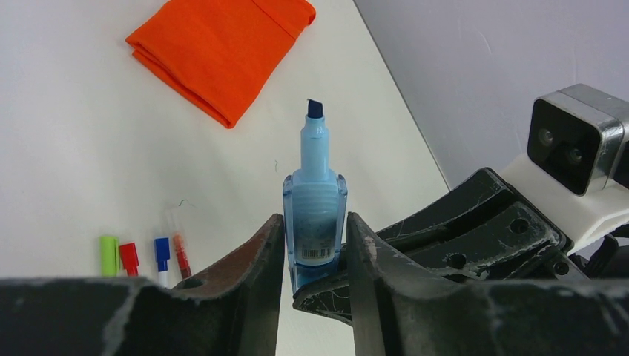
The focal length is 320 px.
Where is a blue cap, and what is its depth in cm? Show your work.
Pixel: (162, 248)
Endpoints: (161, 237), (163, 270)
Size in pixels = sqrt((163 - 161)^2 + (270 - 237)^2) = 33 px
Physical size: about 3.2 cm
Distance from the camera = focal length * physical size / size in pixels = 320 * 3.2 / 33 = 31.0 cm
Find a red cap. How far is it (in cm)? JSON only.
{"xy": [127, 248], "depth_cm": 30.4}
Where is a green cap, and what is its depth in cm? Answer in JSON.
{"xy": [110, 259], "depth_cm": 29.4}
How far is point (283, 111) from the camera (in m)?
0.478
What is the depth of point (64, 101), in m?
0.317
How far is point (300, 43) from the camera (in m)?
0.545
